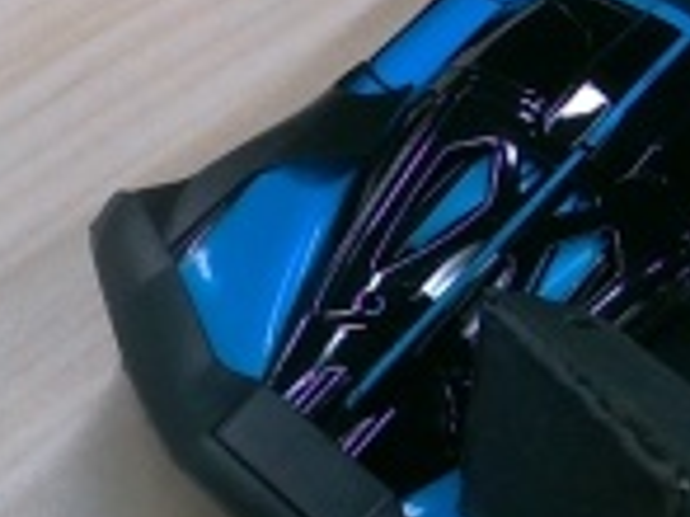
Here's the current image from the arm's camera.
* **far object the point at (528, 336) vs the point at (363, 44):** The point at (363, 44).
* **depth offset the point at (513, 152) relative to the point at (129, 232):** 29 mm.
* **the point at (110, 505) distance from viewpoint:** 124 mm.
